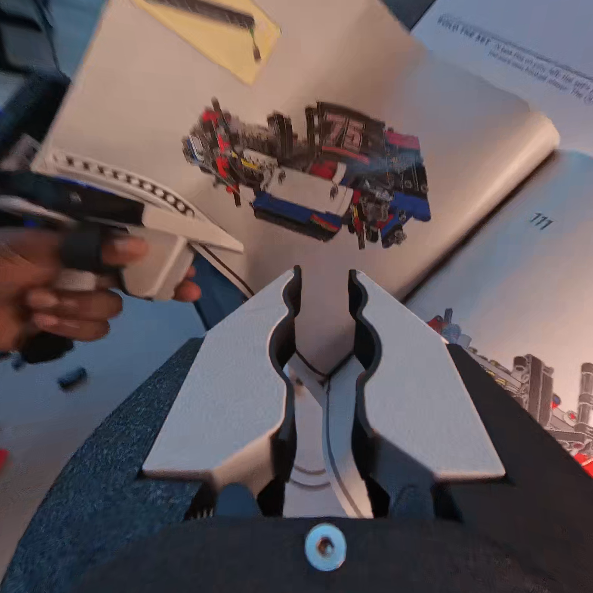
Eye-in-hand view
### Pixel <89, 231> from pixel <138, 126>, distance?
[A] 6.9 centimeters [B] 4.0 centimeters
[A] 6.9 centimeters

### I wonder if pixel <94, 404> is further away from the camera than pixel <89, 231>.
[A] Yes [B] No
[A] Yes

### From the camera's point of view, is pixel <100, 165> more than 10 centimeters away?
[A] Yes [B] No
[A] Yes

